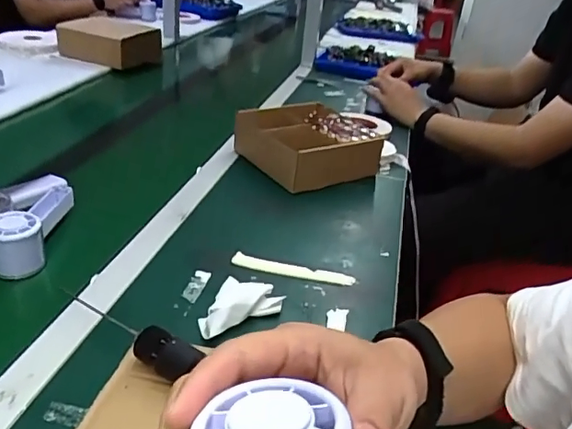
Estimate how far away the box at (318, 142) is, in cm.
90.5
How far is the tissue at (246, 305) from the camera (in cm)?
55.8
